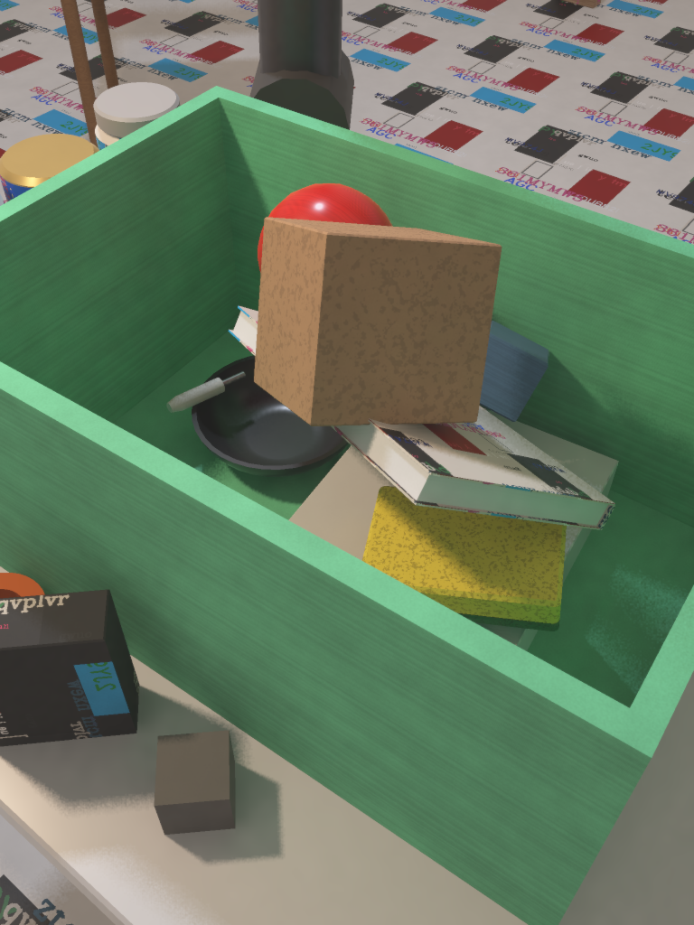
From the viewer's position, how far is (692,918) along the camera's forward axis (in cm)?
38.8

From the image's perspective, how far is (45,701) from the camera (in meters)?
0.412

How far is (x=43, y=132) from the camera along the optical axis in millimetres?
2135

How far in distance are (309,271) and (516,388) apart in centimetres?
17.0

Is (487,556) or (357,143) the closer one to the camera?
(487,556)

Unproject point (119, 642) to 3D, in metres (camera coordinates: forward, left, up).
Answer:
(0.416, 0.104, -0.083)

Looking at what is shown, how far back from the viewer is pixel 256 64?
2.399 m

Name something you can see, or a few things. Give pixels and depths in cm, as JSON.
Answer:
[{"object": "box", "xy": [373, 322], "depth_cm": 36.0}, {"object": "plug", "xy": [201, 393], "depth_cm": 55.4}]

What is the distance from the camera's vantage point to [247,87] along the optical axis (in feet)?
7.568

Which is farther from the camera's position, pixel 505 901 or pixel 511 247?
pixel 511 247

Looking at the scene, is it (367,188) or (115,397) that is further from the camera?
(115,397)

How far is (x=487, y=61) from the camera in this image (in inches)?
95.30

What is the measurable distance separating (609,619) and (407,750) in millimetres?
184

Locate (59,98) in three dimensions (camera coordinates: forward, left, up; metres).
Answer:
(2.255, 0.715, 0.904)

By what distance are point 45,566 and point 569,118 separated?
6.784 ft

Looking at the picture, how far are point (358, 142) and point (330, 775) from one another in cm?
33.4

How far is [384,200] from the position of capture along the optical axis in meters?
0.516

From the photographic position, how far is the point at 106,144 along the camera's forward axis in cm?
61.9
